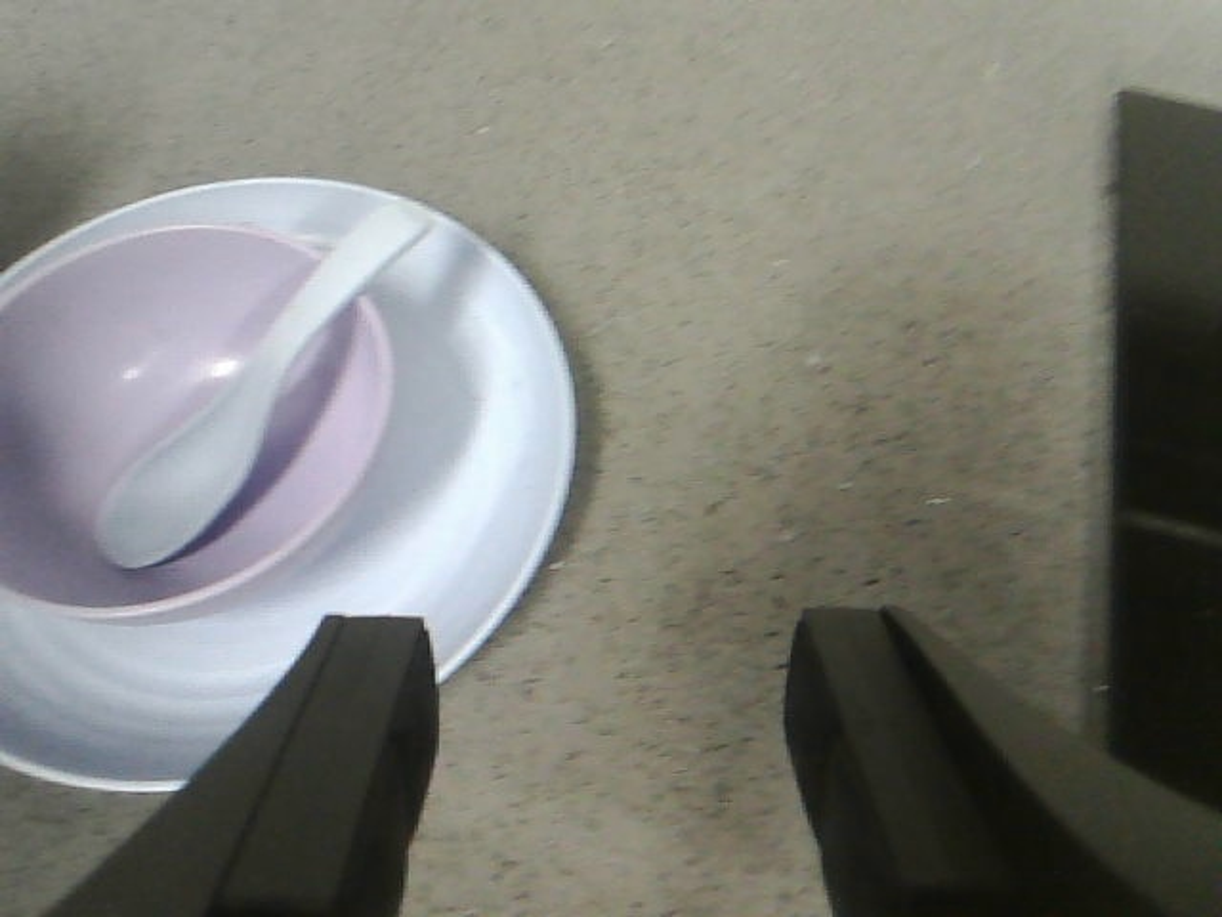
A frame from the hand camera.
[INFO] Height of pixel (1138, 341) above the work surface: 0.0 centimetres.
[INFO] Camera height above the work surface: 30.9 centimetres.
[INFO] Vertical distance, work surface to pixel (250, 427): 3.7 centimetres.
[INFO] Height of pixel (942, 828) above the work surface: 21.9 centimetres.
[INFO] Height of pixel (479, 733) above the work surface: 0.0 centimetres.
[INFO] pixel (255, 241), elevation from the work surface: 6.2 centimetres.
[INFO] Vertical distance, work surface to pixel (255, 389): 4.5 centimetres.
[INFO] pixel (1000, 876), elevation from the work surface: 22.7 centimetres.
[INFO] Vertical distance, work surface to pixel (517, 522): 1.9 centimetres.
